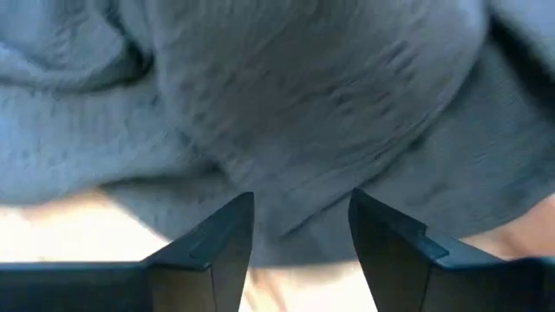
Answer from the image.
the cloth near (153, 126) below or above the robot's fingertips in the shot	Above
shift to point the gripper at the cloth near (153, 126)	Left: 7.2 cm / up: 2.1 cm
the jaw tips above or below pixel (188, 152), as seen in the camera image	Below
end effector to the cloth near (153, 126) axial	3.8 cm
